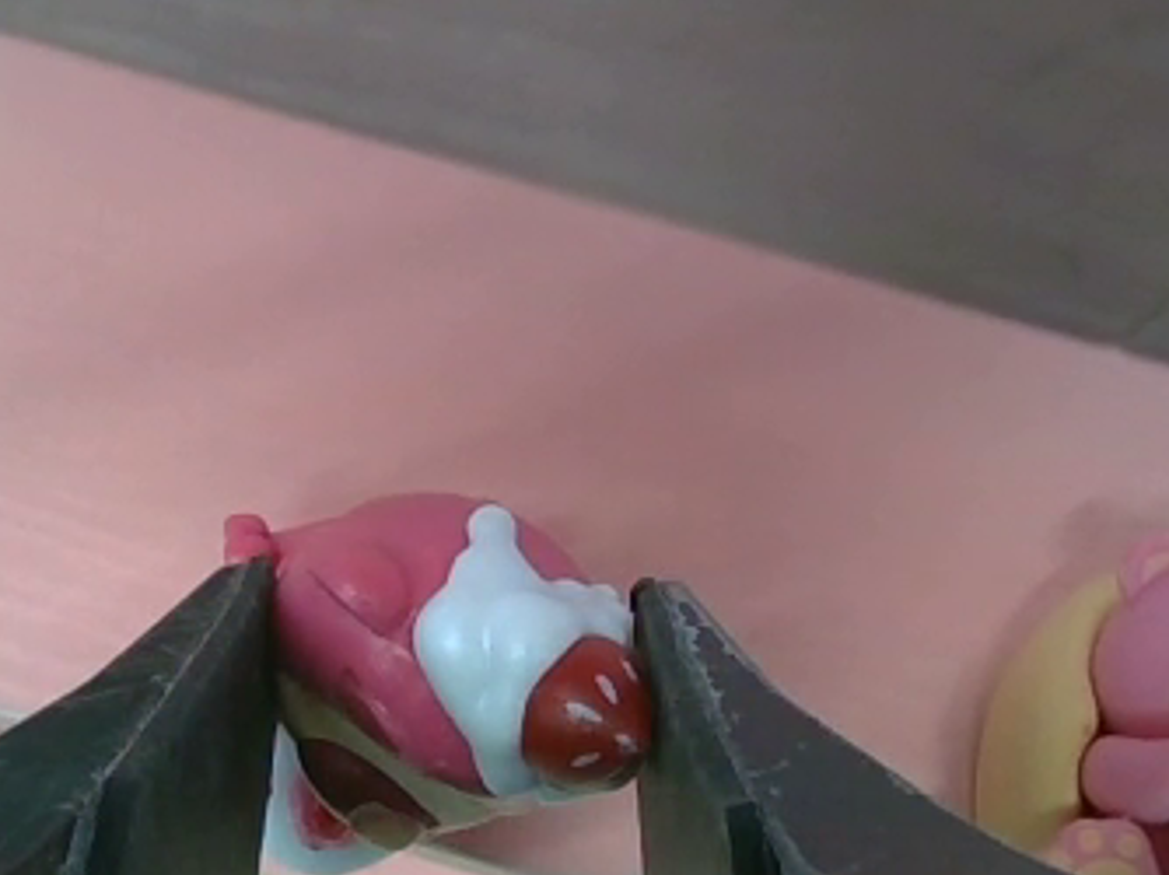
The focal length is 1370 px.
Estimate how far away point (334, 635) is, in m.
0.124
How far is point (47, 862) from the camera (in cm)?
7.6
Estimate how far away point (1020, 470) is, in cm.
20.7
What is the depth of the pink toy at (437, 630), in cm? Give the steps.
Actual size ~ 3.2 cm
Opposite edges: (416, 495), (468, 823)
Apparent size = sqrt((468 - 416)**2 + (823 - 495)**2) = 332 px
Distance from the camera = focal length * actual size / apparent size = 1370 * 3.2 / 332 = 13.2 cm
